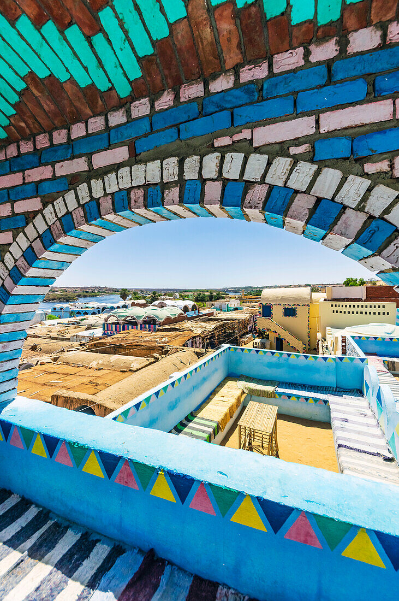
How far back from the lens is the brown painted brick at (186, 49), in inches?
=> Approx. 41 inches
How far back from the lens is the pink painted brick at (356, 116), in inches?
=> Approx. 36 inches
How far back from the lens is the blue painted brick at (332, 95), in inches?
=> Approx. 36 inches
How far back from the lens is the spot at pixel (377, 146), in inches?
=> Approx. 35 inches
How far back from the lens is the spot at pixel (280, 92), in inches?
=> Approx. 39 inches
How far back from the lens is the spot at pixel (6, 35), in inches?
=> Approx. 46 inches
